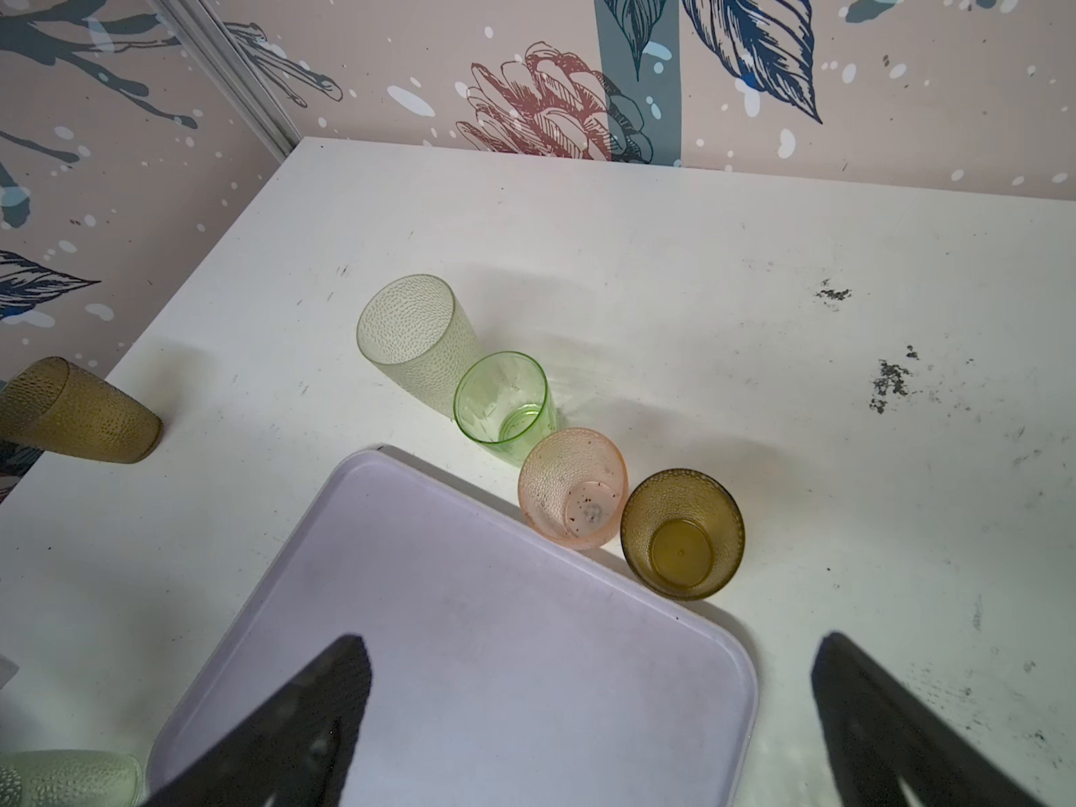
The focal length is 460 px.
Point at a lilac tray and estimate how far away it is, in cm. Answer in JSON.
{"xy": [560, 690], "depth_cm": 31.4}
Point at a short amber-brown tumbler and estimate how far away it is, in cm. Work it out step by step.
Pixel: (58, 410)
Opposite edges: (66, 454), (89, 372)
Apparent size = √((89 - 66)² + (454 - 372)²) = 85 px
Actual size ≈ 7.4 cm
Depth = focal length × actual size / apparent size = 460 × 7.4 / 85 = 40.0 cm
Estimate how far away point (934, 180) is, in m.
0.46
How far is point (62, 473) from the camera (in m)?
0.49
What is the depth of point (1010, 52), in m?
0.36
